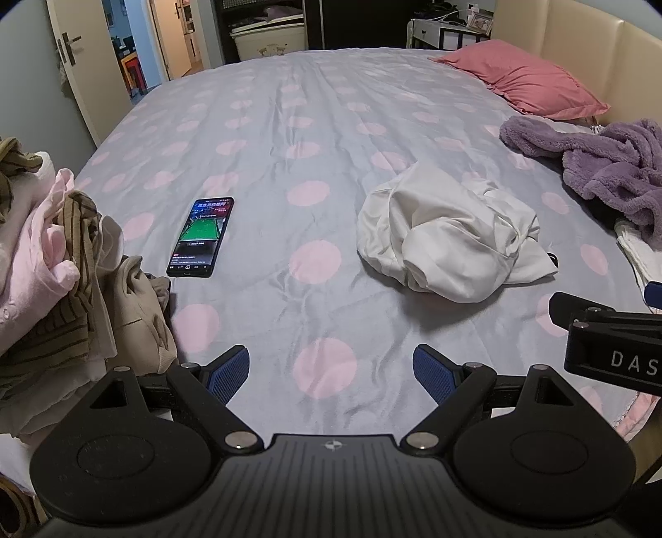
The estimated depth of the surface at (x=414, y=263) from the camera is 302 mm.
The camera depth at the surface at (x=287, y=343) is 352 mm.
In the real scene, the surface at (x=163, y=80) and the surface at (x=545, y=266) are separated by 4066 mm, point to point.
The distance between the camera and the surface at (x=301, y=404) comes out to 308 mm.
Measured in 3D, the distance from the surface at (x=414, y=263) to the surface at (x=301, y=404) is 189 mm.
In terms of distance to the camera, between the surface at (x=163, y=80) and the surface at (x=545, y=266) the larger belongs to the surface at (x=163, y=80).
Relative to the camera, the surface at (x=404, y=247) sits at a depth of 330 mm.
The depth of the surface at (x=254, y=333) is 360 mm.
